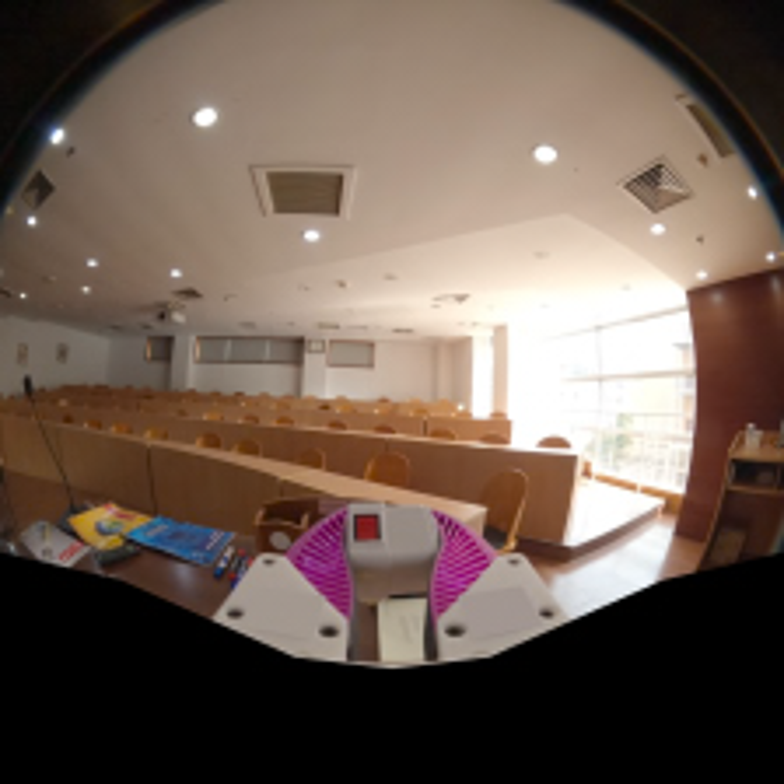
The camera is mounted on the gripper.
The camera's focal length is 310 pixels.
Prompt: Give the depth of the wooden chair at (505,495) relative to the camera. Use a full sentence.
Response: The scene depth at the wooden chair at (505,495) is 196.9 centimetres.

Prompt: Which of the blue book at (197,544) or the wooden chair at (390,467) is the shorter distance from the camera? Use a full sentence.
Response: From the camera's viewpoint, the closer of the blue book at (197,544) and the wooden chair at (390,467) is the blue book.

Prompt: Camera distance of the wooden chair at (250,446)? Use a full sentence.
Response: The range from the camera to the wooden chair at (250,446) is 291.6 centimetres.

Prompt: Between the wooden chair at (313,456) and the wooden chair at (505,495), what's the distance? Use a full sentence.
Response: The straight-line distance between the wooden chair at (313,456) and the wooden chair at (505,495) is 165.0 centimetres.

